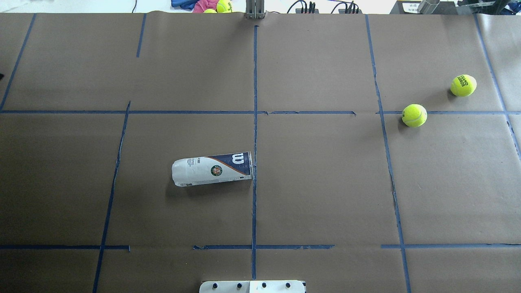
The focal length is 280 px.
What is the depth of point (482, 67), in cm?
97.1
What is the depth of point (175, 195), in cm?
80.1
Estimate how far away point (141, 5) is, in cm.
119.1
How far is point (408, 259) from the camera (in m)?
0.746
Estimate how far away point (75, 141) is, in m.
0.856
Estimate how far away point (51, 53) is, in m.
0.976
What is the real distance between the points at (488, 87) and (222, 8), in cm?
97.8
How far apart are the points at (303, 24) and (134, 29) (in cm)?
60.2
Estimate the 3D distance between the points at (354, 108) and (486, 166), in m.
0.418
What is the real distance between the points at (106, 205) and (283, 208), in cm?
49.4
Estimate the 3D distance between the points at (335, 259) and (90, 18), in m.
1.142
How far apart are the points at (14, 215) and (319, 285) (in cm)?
83.8
